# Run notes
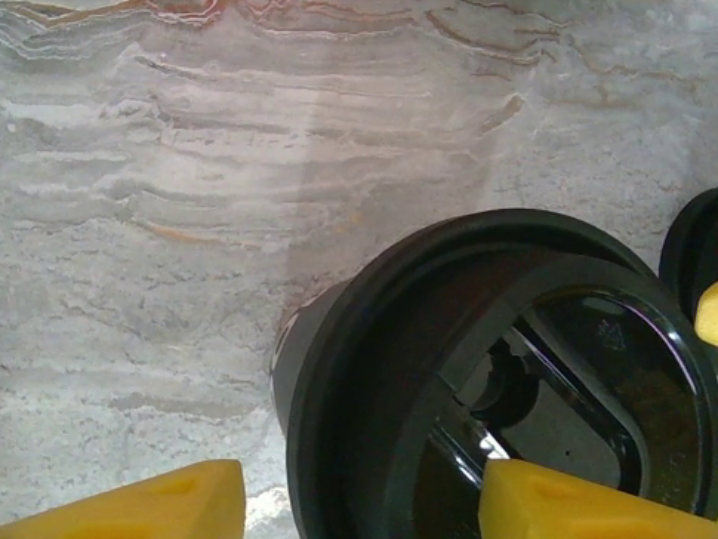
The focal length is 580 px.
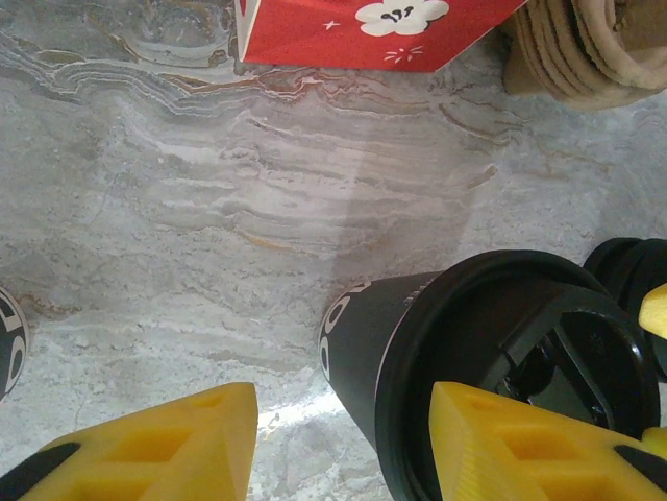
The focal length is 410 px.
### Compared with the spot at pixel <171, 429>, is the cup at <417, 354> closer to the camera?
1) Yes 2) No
2) No

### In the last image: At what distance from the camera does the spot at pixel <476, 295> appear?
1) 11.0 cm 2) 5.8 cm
1) 11.0 cm

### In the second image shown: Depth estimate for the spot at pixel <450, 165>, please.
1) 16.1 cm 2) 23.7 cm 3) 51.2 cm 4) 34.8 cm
2) 23.7 cm

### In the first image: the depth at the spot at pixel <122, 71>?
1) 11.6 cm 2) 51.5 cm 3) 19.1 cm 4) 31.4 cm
3) 19.1 cm

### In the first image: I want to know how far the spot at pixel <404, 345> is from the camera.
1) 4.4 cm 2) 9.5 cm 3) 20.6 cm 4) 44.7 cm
2) 9.5 cm

